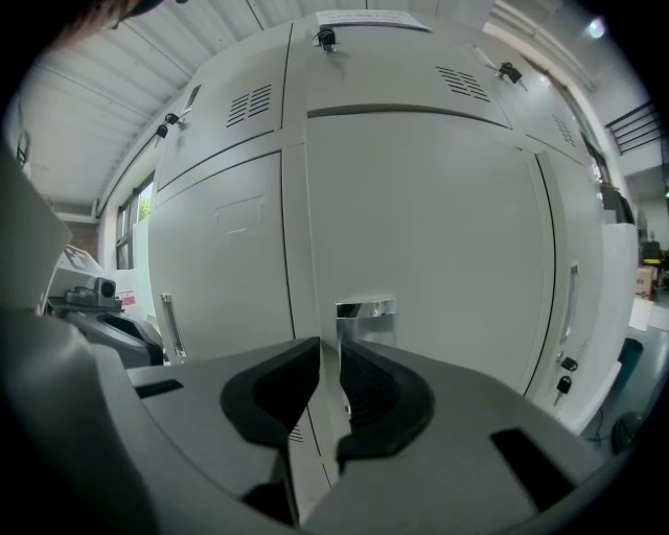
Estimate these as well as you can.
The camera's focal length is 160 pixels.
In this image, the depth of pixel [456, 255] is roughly 117 millimetres.
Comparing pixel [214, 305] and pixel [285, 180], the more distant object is pixel [214, 305].
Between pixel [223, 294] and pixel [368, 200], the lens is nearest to pixel [368, 200].
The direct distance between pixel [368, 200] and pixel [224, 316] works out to 196 millimetres.
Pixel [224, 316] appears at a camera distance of 157 millimetres.
